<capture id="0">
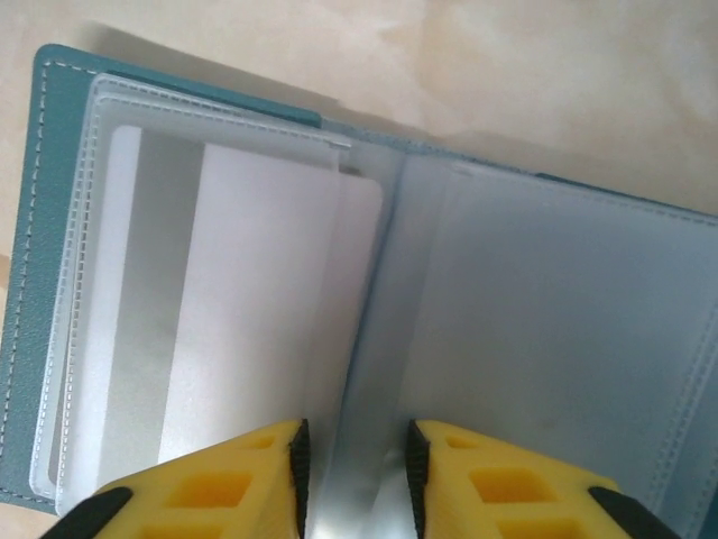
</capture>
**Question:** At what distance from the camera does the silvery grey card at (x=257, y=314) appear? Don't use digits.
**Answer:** Nine centimetres

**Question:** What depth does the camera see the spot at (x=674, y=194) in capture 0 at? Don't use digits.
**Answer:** Eight centimetres

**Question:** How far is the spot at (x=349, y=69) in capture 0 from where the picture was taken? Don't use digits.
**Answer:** Nine centimetres

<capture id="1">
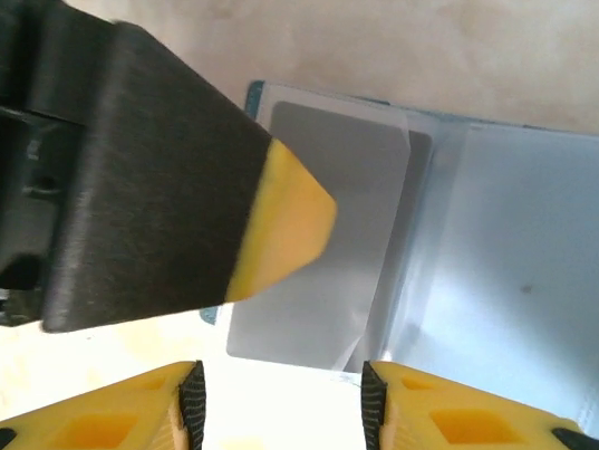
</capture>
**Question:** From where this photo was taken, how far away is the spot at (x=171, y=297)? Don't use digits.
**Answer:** Nine centimetres

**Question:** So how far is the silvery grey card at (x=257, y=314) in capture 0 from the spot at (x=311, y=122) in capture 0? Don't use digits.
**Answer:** Four centimetres

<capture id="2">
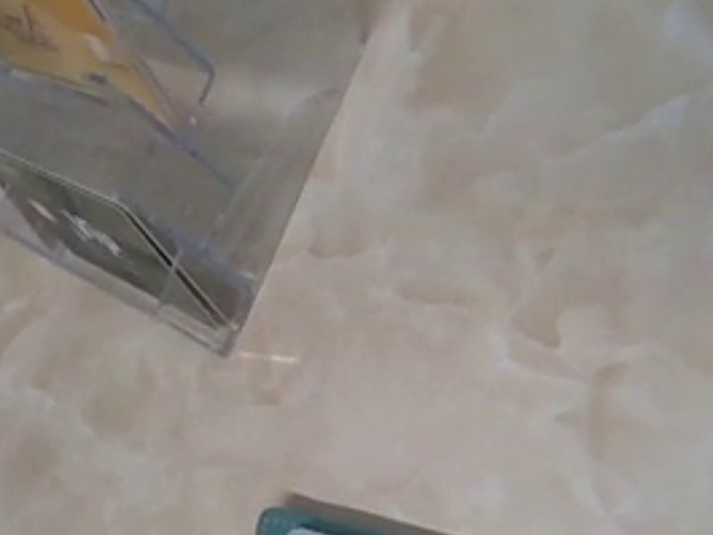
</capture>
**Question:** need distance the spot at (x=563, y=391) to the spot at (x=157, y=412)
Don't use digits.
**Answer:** Fourteen centimetres

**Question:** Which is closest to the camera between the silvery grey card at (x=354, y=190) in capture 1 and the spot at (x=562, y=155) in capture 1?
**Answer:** The spot at (x=562, y=155) in capture 1

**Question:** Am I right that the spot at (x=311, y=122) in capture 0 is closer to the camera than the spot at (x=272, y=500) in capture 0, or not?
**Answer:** Nope

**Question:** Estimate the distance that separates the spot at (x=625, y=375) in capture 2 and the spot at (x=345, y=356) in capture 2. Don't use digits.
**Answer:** Eight centimetres

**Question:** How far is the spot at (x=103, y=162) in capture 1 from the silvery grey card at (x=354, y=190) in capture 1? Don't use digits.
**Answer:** Ten centimetres

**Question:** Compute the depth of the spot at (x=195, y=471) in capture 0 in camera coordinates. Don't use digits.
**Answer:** Seven centimetres

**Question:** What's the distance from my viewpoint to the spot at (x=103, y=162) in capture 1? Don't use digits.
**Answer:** Eight centimetres

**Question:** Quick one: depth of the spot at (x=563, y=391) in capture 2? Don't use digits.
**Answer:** Twenty-five centimetres

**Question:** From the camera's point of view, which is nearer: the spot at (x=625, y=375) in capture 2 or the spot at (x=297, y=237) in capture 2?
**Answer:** The spot at (x=625, y=375) in capture 2

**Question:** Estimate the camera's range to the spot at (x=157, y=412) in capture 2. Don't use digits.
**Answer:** Thirty-three centimetres

